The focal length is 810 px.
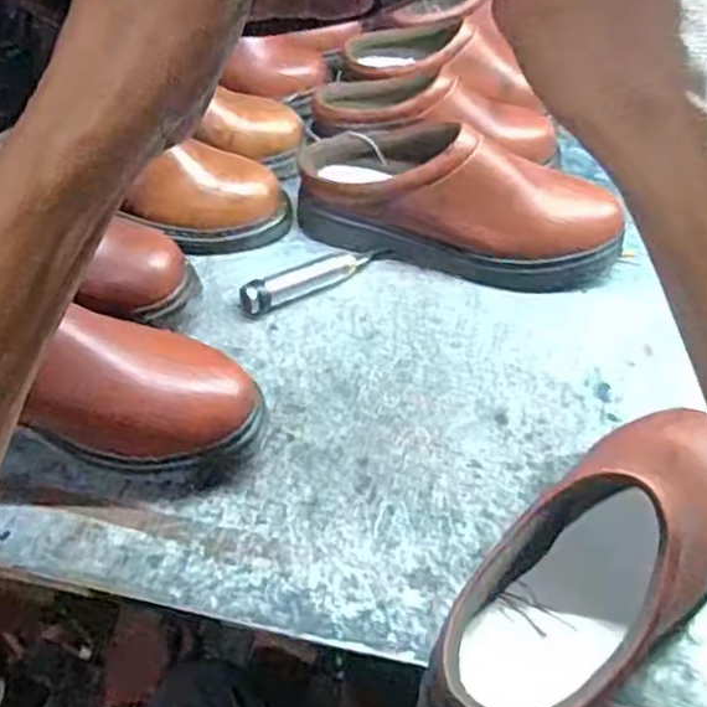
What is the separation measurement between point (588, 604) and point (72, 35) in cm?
56.5

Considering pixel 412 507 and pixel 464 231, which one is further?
pixel 464 231

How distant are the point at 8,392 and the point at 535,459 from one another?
42.0cm

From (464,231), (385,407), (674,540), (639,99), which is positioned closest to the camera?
(639,99)

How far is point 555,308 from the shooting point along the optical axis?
73.1 cm

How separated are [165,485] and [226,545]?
6.1 cm

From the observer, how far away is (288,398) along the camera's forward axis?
631 mm

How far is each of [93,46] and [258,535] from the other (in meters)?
0.384

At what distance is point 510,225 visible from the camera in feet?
2.264

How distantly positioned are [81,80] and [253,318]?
1.482 ft

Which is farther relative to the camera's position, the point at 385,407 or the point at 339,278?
the point at 339,278

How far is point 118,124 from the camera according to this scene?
0.781ft

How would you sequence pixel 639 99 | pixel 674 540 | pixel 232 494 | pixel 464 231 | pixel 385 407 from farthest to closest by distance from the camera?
pixel 464 231 > pixel 385 407 > pixel 232 494 > pixel 674 540 > pixel 639 99

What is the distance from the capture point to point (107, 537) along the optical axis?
53.8cm

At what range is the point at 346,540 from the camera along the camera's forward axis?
0.556 metres

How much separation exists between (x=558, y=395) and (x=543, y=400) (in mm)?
14

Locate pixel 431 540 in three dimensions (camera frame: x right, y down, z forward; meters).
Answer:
(0.051, 0.124, 0.562)

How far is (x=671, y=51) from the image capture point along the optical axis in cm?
23.9

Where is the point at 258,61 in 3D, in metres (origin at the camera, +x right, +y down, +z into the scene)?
(-0.101, -0.310, 0.833)

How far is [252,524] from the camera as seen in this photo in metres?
0.557

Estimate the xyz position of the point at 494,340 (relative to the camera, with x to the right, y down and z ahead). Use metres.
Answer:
(0.118, -0.012, 0.688)

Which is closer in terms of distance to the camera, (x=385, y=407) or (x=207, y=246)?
(x=385, y=407)

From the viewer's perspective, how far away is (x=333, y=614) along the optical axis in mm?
518
